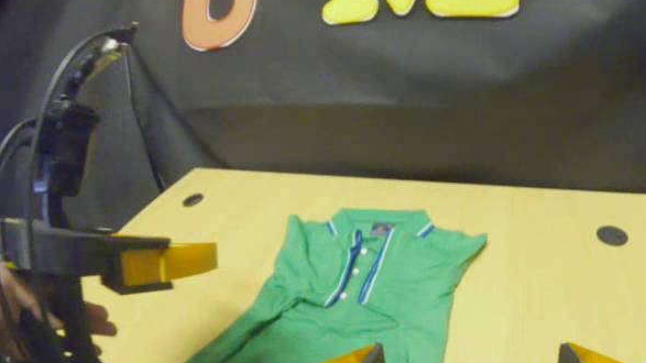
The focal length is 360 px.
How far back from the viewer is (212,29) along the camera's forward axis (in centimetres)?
75.6

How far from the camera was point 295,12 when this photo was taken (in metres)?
0.63

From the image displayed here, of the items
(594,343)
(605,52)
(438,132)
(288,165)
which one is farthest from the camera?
(288,165)

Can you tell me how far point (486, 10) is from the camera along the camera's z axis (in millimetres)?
448

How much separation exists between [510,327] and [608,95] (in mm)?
415

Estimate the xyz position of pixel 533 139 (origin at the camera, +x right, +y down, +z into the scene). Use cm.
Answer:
(33.0, -8.7, 50.9)

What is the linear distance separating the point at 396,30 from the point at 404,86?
110 millimetres

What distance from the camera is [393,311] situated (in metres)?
0.39

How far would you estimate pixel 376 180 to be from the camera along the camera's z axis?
2.300 ft

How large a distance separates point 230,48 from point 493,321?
761 mm

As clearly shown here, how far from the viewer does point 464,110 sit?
543 millimetres

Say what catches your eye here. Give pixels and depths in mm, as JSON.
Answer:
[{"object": "shirt", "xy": [365, 309], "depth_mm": 398}]

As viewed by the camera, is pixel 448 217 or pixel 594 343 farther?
pixel 448 217

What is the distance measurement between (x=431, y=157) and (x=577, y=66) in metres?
0.31

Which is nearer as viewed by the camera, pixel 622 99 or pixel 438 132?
pixel 622 99

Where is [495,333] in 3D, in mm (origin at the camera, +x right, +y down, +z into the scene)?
(173, 184, 319)

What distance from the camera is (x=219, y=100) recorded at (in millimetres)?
814

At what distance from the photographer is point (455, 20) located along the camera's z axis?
48.2cm
